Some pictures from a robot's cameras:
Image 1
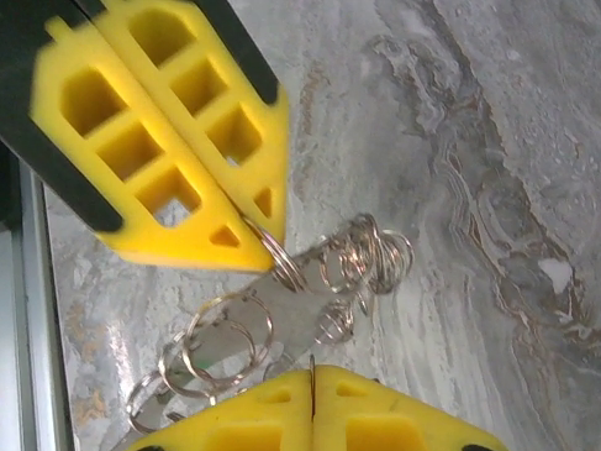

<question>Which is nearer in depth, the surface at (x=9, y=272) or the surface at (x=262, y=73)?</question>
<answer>the surface at (x=262, y=73)</answer>
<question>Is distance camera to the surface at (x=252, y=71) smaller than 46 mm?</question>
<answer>no</answer>
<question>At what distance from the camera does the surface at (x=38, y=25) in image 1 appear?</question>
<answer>roughly 88 mm</answer>
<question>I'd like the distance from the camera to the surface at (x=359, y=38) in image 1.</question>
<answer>roughly 385 mm</answer>
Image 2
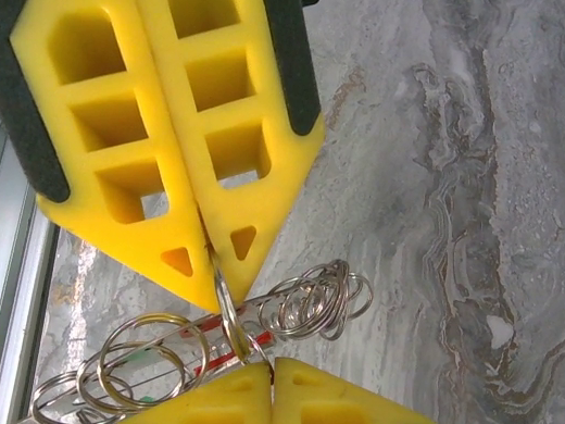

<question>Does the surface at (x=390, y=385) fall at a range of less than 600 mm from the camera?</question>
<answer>yes</answer>
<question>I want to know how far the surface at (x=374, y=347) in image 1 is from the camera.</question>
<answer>roughly 275 mm</answer>
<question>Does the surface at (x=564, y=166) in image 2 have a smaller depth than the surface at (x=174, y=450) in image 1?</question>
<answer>no</answer>
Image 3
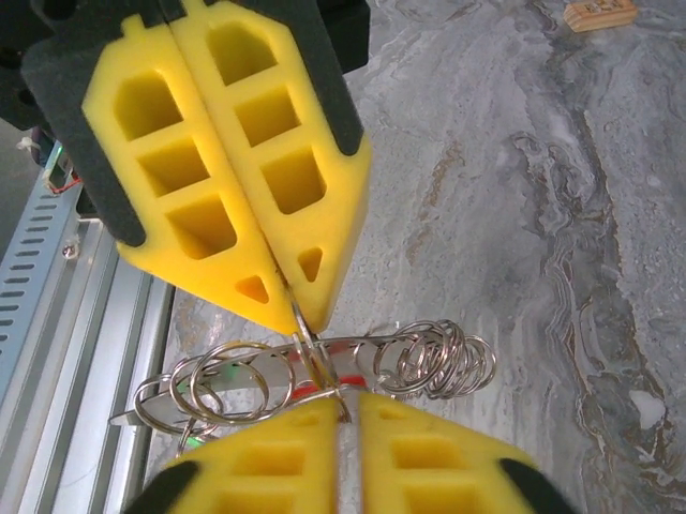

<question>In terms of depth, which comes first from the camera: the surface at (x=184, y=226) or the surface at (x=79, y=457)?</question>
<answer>the surface at (x=184, y=226)</answer>
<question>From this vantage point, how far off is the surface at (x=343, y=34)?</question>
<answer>roughly 122 mm</answer>
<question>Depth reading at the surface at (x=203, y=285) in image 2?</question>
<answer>roughly 79 mm</answer>
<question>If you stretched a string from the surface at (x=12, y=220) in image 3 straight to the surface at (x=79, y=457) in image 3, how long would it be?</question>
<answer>roughly 204 mm</answer>
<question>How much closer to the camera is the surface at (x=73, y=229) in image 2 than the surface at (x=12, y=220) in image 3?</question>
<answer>259 mm</answer>
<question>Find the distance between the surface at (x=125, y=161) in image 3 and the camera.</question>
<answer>roughly 73 mm</answer>
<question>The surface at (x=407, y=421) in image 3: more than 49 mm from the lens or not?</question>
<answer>yes</answer>
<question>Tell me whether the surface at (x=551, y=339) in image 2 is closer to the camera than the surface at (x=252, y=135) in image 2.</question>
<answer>no</answer>
